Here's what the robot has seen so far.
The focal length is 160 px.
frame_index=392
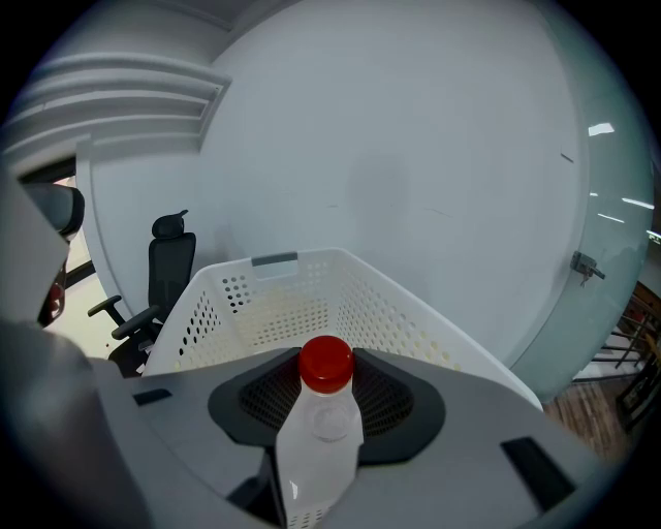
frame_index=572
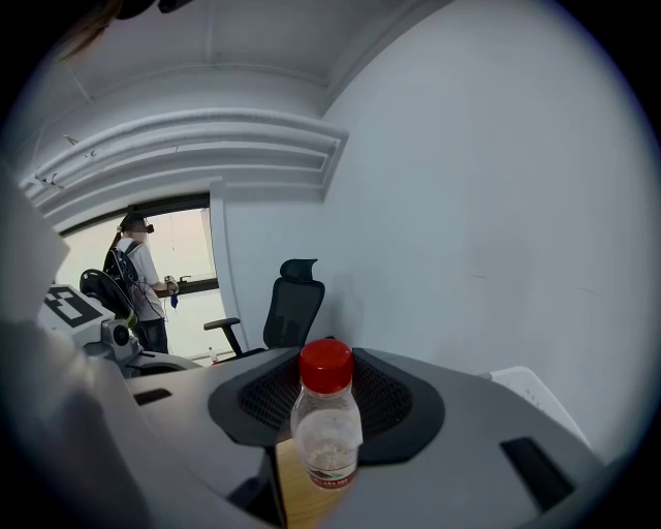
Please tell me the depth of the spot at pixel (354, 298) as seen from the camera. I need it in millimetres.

1272

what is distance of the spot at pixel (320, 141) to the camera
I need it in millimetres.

1081

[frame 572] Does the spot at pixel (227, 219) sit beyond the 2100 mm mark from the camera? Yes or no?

no

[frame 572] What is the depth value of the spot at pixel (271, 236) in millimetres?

1320

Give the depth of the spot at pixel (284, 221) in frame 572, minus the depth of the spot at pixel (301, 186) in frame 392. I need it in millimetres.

640

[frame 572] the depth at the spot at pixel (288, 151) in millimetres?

1170

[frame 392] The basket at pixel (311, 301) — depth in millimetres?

321

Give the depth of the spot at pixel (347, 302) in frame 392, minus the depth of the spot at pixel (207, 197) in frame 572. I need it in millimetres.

-891

